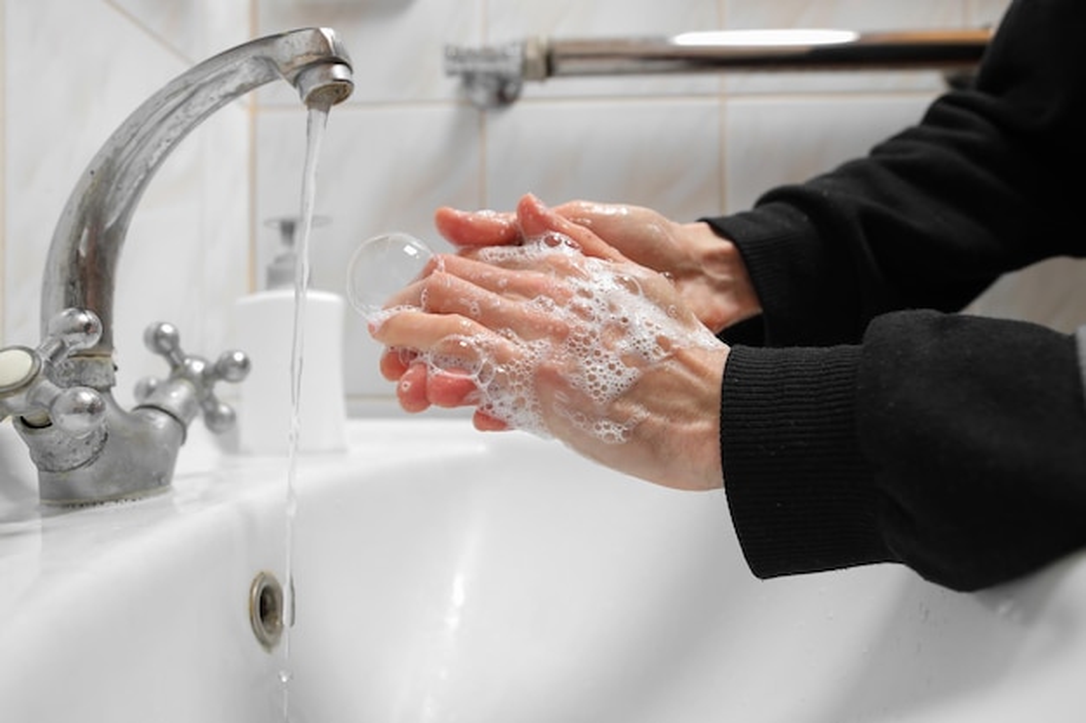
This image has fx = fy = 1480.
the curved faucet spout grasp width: 3 centimeters.
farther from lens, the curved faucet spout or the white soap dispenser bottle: The white soap dispenser bottle.
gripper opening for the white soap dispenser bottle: 6 centimeters.
